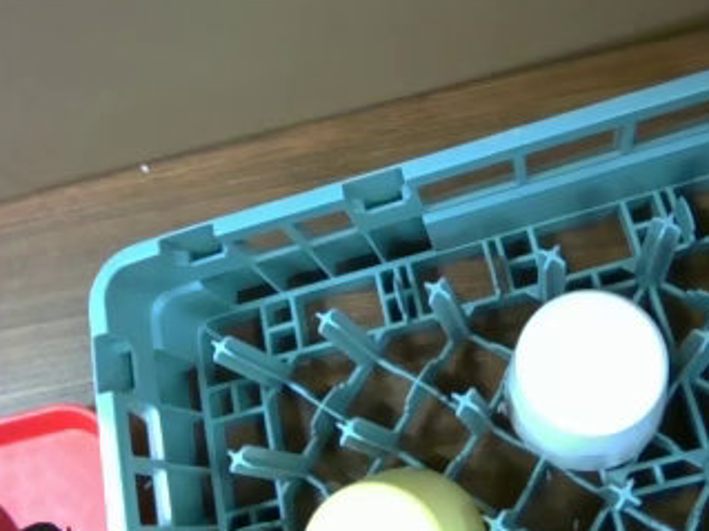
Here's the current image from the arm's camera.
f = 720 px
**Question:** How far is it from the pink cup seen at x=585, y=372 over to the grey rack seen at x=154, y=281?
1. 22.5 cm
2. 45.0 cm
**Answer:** 1. 22.5 cm

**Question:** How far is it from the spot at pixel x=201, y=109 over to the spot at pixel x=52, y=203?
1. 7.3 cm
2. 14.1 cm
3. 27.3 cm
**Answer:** 2. 14.1 cm

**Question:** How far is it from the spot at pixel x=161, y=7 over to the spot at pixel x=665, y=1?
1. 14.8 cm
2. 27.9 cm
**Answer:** 2. 27.9 cm

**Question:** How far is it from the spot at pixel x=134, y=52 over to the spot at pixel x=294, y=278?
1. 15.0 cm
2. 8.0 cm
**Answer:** 1. 15.0 cm

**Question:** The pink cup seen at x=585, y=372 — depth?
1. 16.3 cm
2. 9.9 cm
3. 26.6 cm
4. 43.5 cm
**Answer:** 3. 26.6 cm

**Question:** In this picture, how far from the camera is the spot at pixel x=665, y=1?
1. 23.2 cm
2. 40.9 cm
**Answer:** 2. 40.9 cm

